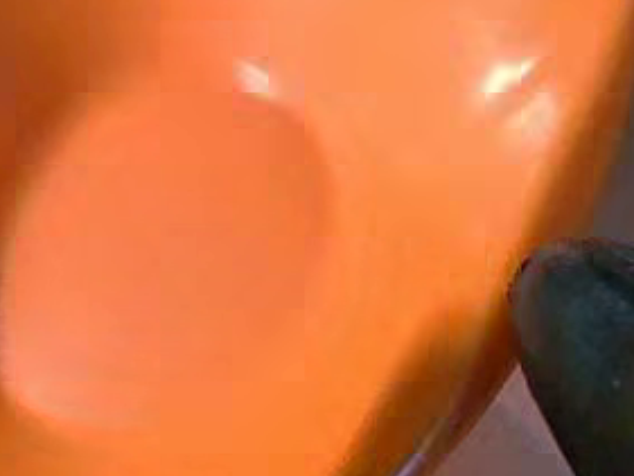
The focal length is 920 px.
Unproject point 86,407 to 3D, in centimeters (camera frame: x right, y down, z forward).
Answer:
(-4.5, 3.3, 17.5)

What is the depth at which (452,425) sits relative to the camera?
117 millimetres

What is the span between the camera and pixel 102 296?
19.2cm

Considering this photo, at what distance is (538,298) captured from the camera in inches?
3.97

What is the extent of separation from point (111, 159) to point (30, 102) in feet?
0.085

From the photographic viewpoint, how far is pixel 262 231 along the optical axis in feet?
0.608

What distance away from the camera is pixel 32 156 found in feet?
0.696

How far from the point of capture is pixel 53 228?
204 millimetres

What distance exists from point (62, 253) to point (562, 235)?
11.2 cm

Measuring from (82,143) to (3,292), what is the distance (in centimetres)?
4.0

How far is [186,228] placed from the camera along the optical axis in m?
0.193

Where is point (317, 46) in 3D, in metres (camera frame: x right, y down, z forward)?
(0.000, -0.040, 0.190)

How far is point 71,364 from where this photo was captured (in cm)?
18.4

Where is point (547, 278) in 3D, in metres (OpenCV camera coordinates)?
(0.023, 0.004, 0.099)

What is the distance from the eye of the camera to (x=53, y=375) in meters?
0.183

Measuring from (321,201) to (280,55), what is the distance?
0.117ft
